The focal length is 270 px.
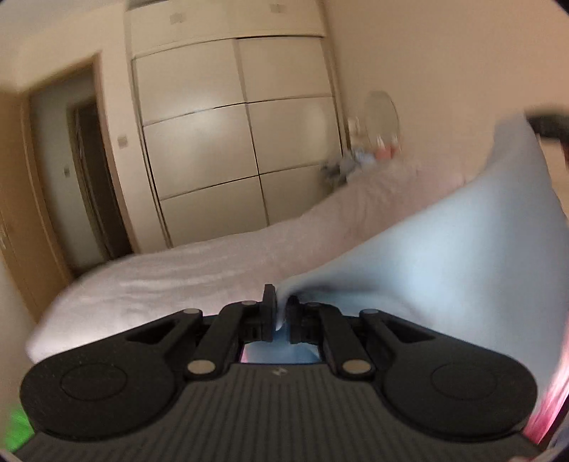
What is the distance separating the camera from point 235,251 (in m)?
1.12

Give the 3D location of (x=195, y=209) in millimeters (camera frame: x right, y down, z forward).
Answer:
(-681, -142, 2068)

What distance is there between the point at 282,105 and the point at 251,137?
396 millimetres

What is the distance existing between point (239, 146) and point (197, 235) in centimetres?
80.3

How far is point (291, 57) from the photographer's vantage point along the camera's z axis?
6.574ft

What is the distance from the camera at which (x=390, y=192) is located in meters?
1.13

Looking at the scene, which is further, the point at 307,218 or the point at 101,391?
the point at 307,218

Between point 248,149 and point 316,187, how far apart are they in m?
0.70

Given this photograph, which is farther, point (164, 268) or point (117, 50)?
point (117, 50)

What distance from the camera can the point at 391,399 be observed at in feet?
0.15

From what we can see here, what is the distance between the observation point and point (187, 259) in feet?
3.55

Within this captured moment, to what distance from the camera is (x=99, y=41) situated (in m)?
1.40

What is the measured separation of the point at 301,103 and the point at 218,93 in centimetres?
71.9

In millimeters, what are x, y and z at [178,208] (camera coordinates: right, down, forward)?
(-809, -150, 2017)

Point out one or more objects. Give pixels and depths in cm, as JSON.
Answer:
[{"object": "cream built-in wardrobe", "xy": [228, 142], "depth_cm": 202.2}, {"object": "bed", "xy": [199, 270], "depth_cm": 99.4}]

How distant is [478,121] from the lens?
3.513 feet

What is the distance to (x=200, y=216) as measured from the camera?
6.878 ft

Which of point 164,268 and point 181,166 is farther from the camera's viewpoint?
point 181,166
